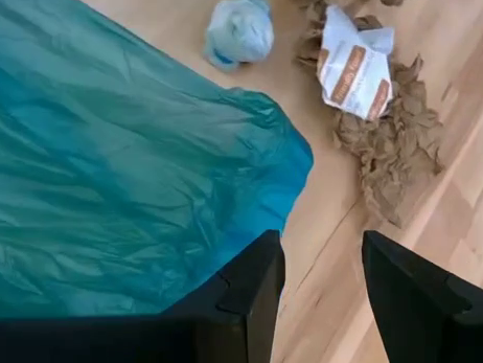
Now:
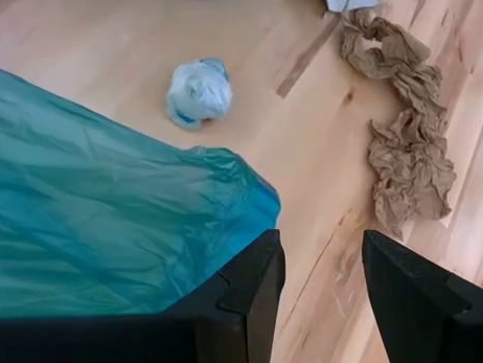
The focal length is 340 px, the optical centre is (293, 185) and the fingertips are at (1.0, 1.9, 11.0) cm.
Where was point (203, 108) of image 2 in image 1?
[243, 49]
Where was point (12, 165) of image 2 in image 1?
[49, 81]
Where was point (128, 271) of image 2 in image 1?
[155, 208]
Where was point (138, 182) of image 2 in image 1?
[175, 116]
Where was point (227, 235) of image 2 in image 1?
[258, 184]
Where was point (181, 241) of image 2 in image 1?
[210, 184]
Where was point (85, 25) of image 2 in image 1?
out of view
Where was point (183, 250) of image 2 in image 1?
[212, 194]
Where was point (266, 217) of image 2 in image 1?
[298, 171]
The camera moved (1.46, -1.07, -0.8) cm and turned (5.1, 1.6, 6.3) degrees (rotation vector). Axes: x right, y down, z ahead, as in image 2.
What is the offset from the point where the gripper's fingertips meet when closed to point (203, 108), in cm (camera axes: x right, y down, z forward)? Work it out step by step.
Same point in image 1: (243, 49)
Lens distortion: small
Without the rotation = (243, 49) rotated by (-5.1, -1.6, -6.3) degrees = (222, 89)
Disparity in x = 222 - 203 = 19 px
Pixels from centre = 222 - 293 = -71 px
Depth = (focal length * move right - pixels from centre * move ahead) / disparity = (340 * 1.46 - (-71) * (-0.8)) / 19 = (496.4 - 56.8) / 19 = 439.6 / 19 = 23.1 cm
Right of the camera = (x - centre x) * depth / focal length = (203 - 293) * 23.1 / 340 = -6.1 cm
Down from the camera = (y - centre y) * depth / focal length = (108 - 185) * 23.1 / 340 = -5.2 cm
Offset = (right, down, depth) - fingertips = (-6.1, -5.2, 23.1) - (1.0, 1.9, 11.0) = (-7.1, -7.1, 12.1) cm
If I closed now, would that point be between the fingertips? no
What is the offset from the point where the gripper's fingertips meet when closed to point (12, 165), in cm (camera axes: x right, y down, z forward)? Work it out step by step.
Same point in image 1: (49, 81)
Lens distortion: small
Without the rotation = (49, 81) rotated by (-5.1, -1.6, -6.3) degrees = (31, 139)
Disparity in y = 139 - 165 = -26 px
Pixels from centre = 139 - 185 = -46 px
Depth = (focal length * move down - pixels from centre * move ahead) / disparity = (340 * (-1.07) - (-46) * (-0.8)) / (-26) = (-363.8 - 36.8) / (-26) = -400.6 / (-26) = 15.4 cm
Right of the camera ~ -12.9 cm
Down from the camera ~ -0.9 cm
Offset = (right, down, depth) - fingertips = (-12.9, -0.9, 15.4) - (1.0, 1.9, 11.0) = (-13.9, -2.8, 4.4) cm
If I closed now, would that point be between the fingertips? no
